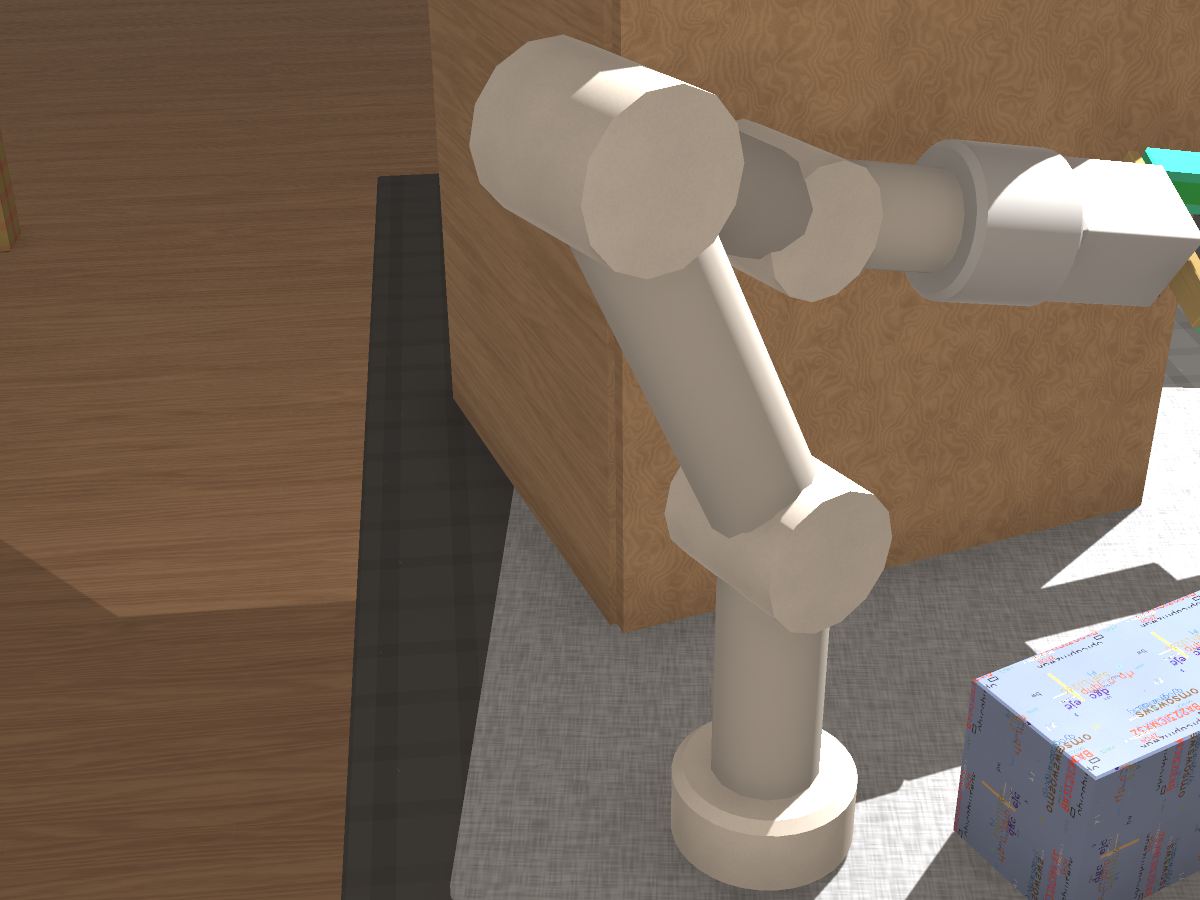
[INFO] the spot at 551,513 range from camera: 815 millimeters
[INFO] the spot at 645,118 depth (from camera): 426 millimeters
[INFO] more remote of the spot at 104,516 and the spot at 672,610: The spot at 104,516
